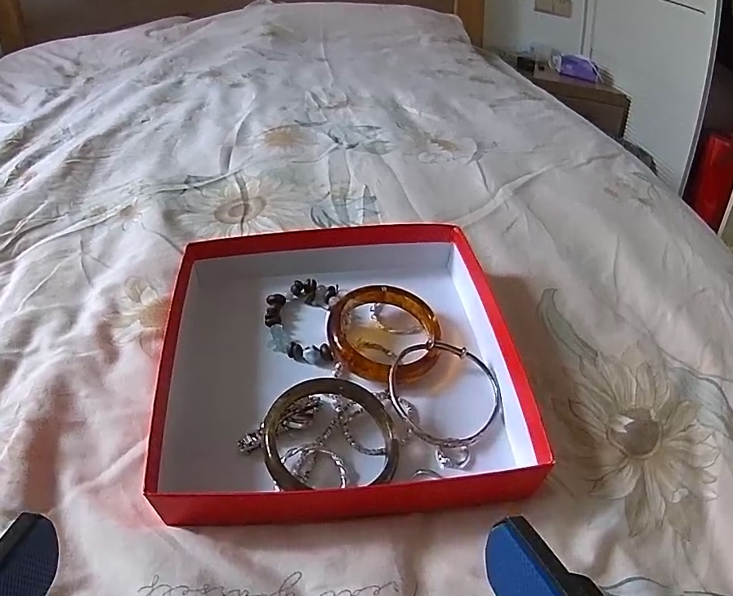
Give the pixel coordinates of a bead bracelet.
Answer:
(292,325)

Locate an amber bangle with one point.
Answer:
[383,323]

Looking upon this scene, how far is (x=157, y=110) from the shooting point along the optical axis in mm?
753

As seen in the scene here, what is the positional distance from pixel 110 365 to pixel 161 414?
0.089m

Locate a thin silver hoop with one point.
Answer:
[445,401]

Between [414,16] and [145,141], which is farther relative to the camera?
[414,16]

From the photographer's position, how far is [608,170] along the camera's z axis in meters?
0.602

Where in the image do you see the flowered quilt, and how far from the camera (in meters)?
(14, 272), 0.389 meters

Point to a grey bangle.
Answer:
(330, 441)

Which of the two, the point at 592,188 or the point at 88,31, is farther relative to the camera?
the point at 88,31

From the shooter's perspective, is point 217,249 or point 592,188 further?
point 592,188

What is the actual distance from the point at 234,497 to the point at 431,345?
0.158 meters

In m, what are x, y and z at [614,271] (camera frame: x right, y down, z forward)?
(0.224, -0.030, 0.416)

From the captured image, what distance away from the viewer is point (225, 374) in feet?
1.020

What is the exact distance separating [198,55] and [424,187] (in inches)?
35.04

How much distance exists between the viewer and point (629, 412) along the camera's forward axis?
0.993 ft

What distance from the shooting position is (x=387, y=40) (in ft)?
4.201

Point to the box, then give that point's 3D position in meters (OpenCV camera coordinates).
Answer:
[346, 507], at (-0.008, 0.099, 0.227)

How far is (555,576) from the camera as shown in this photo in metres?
0.080

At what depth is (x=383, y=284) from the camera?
1.239 feet

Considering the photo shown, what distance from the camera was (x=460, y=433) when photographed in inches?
11.25

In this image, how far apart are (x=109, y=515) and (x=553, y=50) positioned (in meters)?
2.240

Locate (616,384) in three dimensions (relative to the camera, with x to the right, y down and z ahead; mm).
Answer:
(179, 53, 322)
